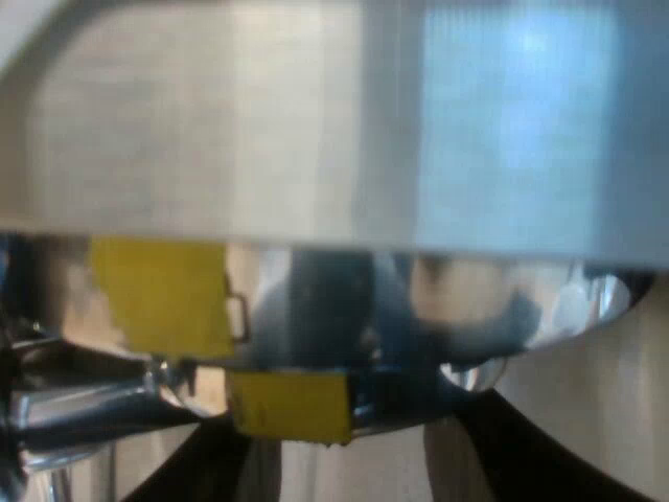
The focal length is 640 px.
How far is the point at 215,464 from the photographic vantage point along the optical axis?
0.08m

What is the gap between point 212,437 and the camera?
3.31 inches

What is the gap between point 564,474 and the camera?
72 millimetres

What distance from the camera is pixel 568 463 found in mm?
73

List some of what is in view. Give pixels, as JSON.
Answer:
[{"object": "broad brushed metal band", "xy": [314, 127]}]

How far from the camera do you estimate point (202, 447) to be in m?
0.08
